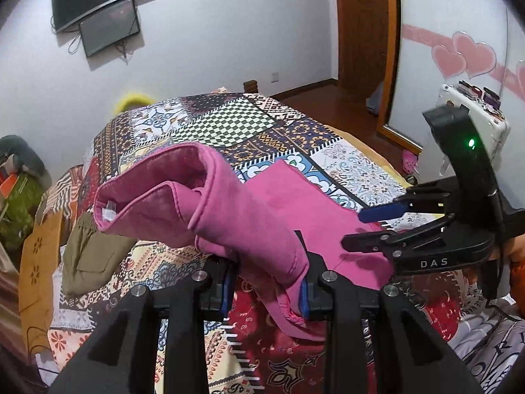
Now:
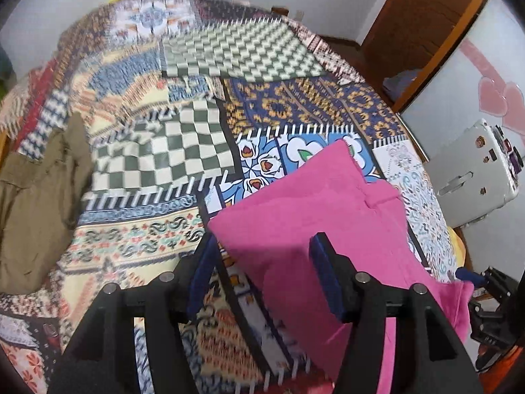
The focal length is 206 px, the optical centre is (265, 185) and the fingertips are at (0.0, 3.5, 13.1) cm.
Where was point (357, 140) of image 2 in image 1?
[298, 155]
